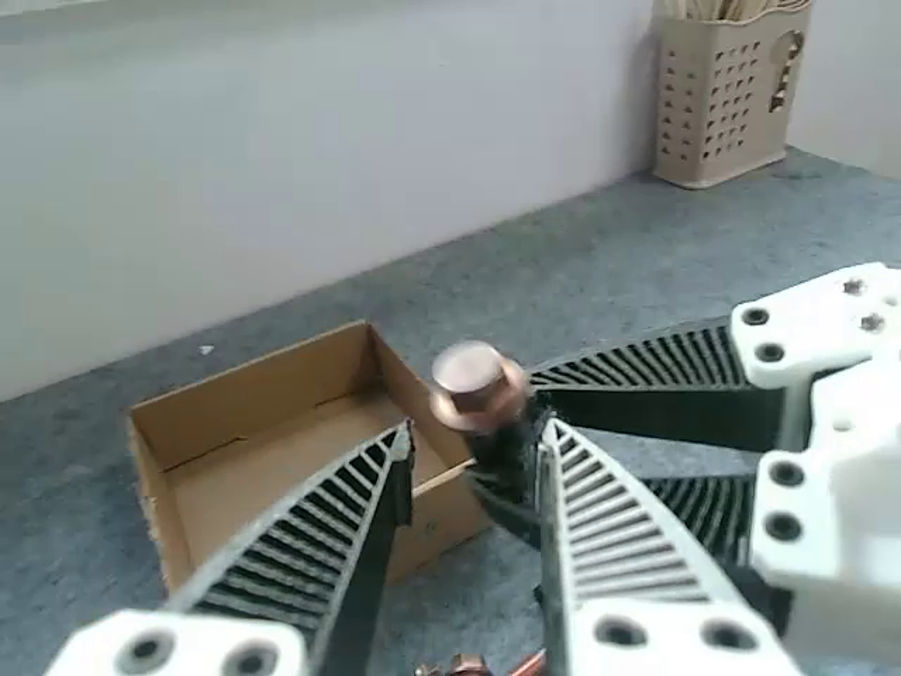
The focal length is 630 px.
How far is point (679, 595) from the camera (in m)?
0.081
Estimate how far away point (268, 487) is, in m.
0.372
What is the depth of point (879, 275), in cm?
13.4
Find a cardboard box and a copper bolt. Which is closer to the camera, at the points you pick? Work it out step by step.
Cardboard box: at (223, 444), depth ≈ 40.2 cm
Copper bolt: at (480, 395), depth ≈ 13.6 cm
Compare the depths: 13.6 < 40.2
Answer: copper bolt
